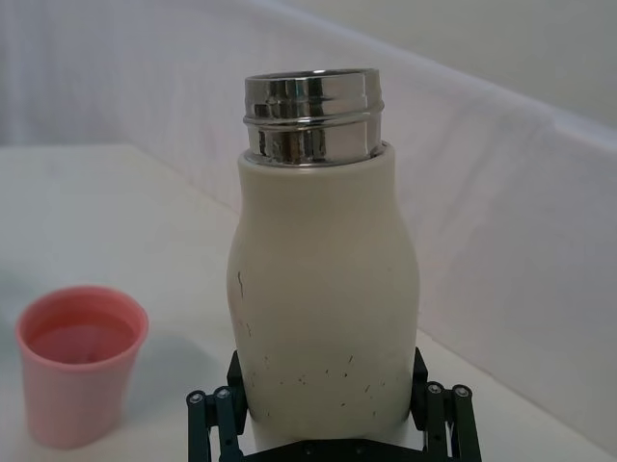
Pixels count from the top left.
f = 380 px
**nearer the camera? the surface at 37,181 or the cream-white thermos seen at 325,296
Reply in plain English.**
Should be the cream-white thermos seen at 325,296.

**Quick one: how much further out is the surface at 66,32 than the surface at 570,218? Reply in plain English.**
Close to 291 mm.

**Of the surface at 469,14 and the surface at 169,382, which lies nearer to the camera? Reply in plain English.**
Going with the surface at 169,382.

**I'd like the distance from the camera to the surface at 292,275. Reply in plain English.**
It's about 109 mm away.

**Depth estimate for the surface at 55,288, please. Reply in plain English.**
Approximately 347 mm.

**What is the direct line distance between the cream-white thermos seen at 325,296 and the surface at 469,14? Reply in plain English.**
Looks like 430 mm.

